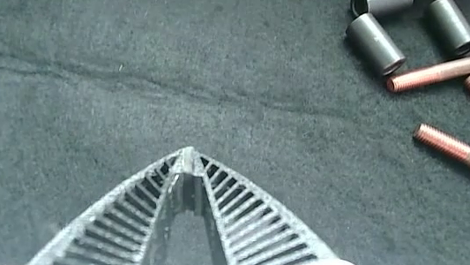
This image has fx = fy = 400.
Give me the range from the camera to the sleeves. Give it in mm. No need to be exact. Format: JSON
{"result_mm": 214}

how big is the sleeves lengthwise
Give it in mm. No need to be exact. Format: JSON
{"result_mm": 35}

